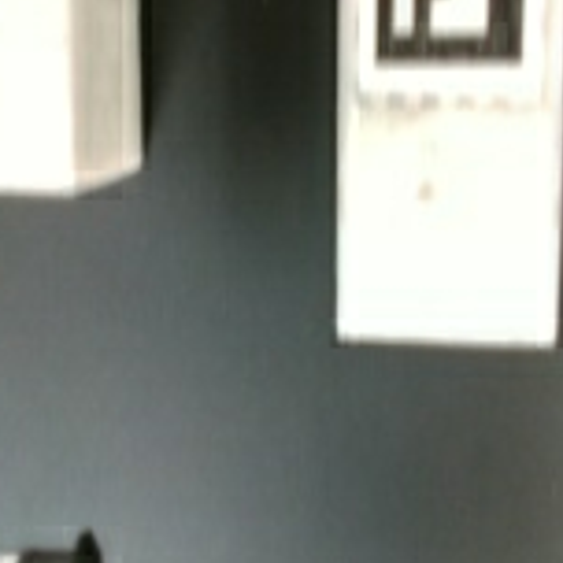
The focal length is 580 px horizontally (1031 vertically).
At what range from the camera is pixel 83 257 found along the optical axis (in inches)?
4.66

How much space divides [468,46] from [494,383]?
0.154 ft

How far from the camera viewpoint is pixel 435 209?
8.3 cm

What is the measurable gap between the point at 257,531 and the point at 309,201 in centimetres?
4.0

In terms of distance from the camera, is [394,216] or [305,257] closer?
[394,216]

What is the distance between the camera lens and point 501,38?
81 millimetres

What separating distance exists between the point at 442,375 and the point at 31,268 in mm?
83

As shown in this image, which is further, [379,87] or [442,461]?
[442,461]

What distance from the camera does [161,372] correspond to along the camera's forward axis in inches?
4.69

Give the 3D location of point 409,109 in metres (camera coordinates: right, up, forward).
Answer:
(0.018, 0.014, 0.083)

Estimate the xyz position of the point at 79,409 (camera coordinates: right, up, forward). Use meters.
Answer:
(-0.041, -0.015, 0.121)

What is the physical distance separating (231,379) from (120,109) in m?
0.036

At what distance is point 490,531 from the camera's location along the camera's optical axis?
0.116 metres

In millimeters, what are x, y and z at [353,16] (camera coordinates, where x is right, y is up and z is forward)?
(10, 21, 82)

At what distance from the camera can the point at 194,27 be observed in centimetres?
11.3

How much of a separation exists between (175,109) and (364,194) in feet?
0.150

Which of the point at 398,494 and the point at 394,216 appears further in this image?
the point at 398,494

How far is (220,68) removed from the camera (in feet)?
0.370

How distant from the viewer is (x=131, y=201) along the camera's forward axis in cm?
11.6

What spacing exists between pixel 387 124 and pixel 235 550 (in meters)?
0.063

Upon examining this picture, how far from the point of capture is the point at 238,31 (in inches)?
4.41
